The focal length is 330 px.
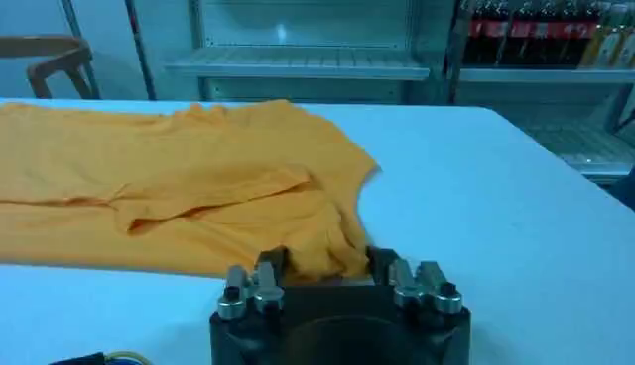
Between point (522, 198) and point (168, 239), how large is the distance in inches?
13.84

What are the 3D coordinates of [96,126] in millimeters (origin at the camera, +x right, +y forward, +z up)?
(-293, 425, 81)

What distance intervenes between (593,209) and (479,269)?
0.189 m

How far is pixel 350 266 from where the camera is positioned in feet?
0.711

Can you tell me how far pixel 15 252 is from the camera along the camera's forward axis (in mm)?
225

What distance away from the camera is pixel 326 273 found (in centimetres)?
21.1

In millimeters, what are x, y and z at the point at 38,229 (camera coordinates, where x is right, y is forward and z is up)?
(-214, 245, -31)

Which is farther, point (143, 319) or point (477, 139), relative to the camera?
point (477, 139)

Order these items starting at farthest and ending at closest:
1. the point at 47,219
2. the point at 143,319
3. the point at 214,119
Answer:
the point at 214,119 → the point at 47,219 → the point at 143,319

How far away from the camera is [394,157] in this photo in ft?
1.300

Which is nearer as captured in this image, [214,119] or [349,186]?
[349,186]

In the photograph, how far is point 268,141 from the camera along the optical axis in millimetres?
393

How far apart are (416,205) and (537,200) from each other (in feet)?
0.482

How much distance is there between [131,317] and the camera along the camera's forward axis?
8.10 inches

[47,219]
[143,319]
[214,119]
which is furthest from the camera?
[214,119]

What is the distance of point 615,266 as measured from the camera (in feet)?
0.913

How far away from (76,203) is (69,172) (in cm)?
6.1

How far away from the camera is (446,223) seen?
305 millimetres

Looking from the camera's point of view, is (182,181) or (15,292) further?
(182,181)

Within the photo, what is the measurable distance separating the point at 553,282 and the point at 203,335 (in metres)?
0.263

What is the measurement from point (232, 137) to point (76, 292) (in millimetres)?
235

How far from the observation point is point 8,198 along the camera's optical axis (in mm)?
276

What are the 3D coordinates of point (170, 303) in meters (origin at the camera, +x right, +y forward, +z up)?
(-0.101, 0.217, -0.076)
